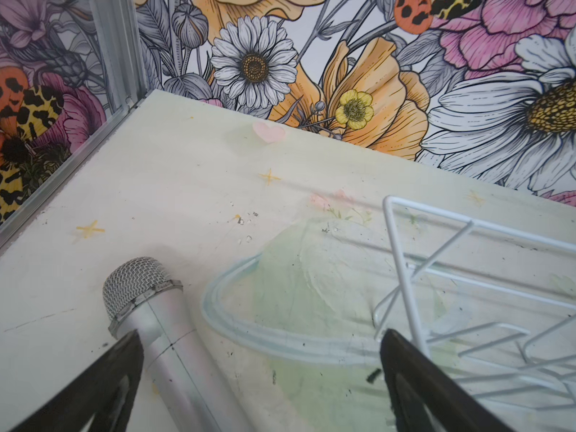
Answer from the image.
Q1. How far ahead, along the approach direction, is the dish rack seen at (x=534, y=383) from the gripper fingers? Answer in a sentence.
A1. The dish rack is 6.4 cm ahead.

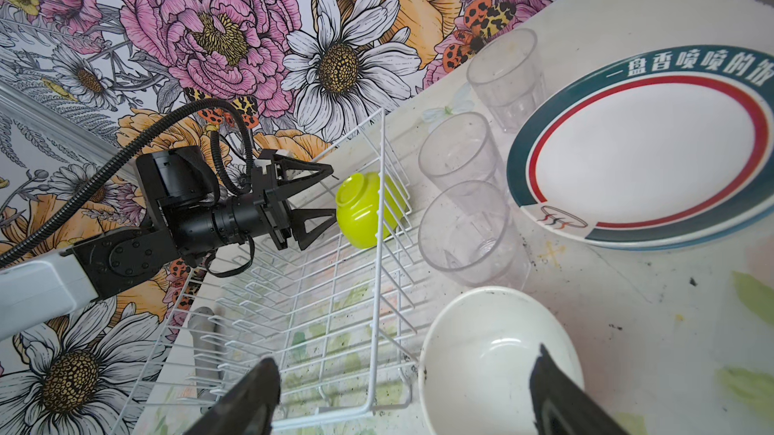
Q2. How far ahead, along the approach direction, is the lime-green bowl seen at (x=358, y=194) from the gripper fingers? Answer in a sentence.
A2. The lime-green bowl is 28.4 cm ahead.

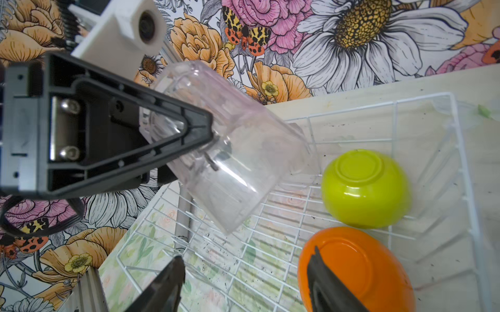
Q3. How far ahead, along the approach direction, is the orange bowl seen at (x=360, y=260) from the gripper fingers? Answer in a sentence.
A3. The orange bowl is 5.1 cm ahead.

